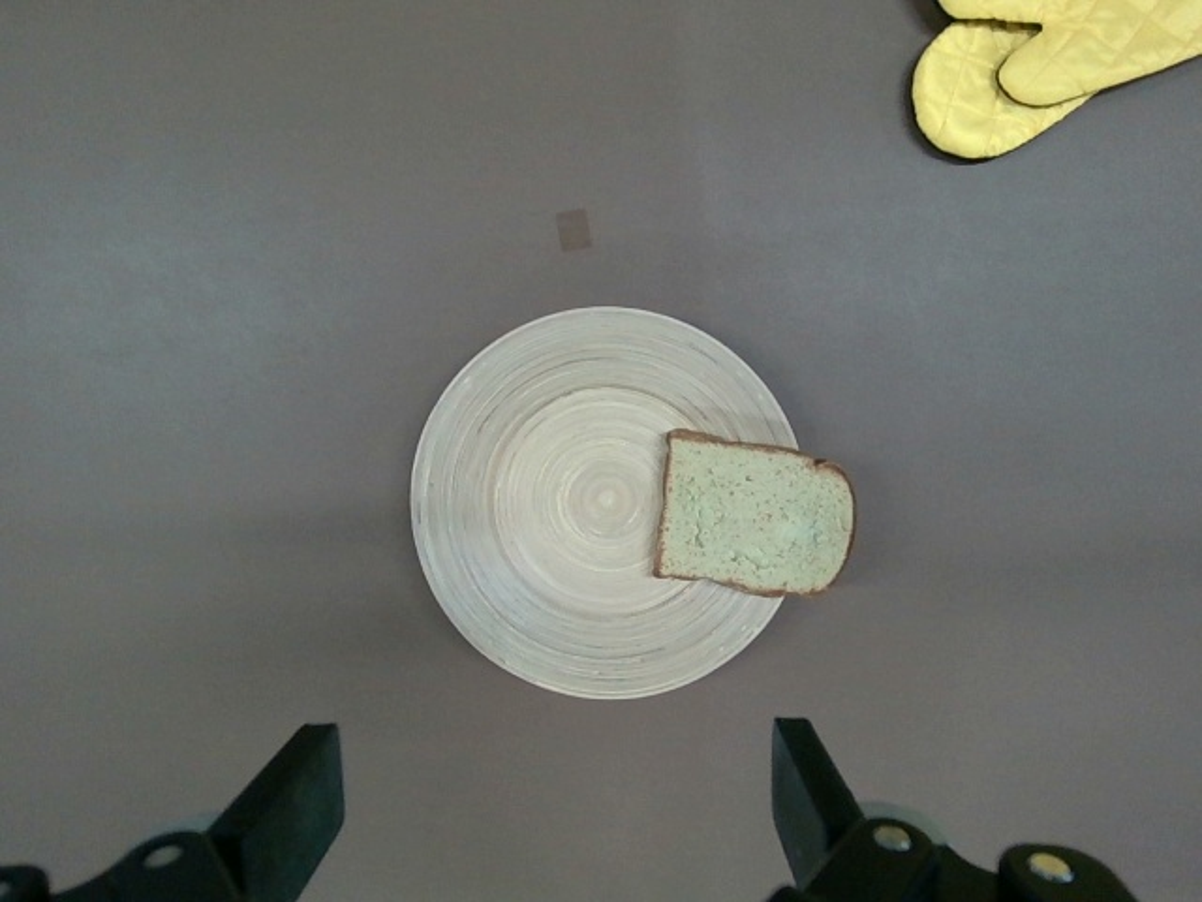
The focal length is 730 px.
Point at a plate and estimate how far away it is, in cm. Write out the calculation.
Position in the image: (547, 510)
Endpoints: (580, 698), (617, 307)
Size in pixels = √((617 − 580)² + (698 − 307)²) = 393 px
Real size ≈ 30.9 cm
Distance = focal length × real size ÷ size in pixels = 730 × 30.9 ÷ 393 = 57.4 cm
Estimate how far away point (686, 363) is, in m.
0.549
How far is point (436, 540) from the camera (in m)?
0.574
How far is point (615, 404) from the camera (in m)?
0.568
